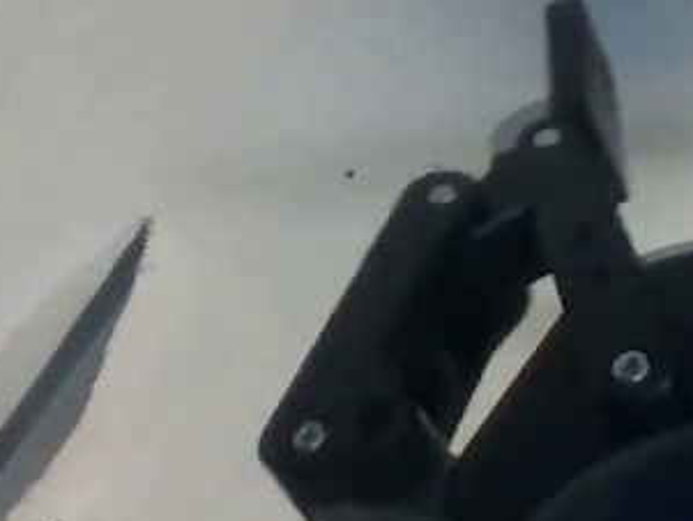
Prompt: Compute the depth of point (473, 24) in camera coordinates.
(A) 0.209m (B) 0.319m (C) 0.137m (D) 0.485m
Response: (D)

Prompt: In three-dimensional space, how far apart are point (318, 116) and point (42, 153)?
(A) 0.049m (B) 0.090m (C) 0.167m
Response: (B)

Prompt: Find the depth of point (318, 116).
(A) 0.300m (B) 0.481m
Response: (B)

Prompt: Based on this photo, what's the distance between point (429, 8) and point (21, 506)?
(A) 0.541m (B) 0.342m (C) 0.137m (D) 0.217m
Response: (D)

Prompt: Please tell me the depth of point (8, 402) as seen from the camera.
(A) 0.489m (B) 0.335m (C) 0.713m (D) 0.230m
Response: (A)

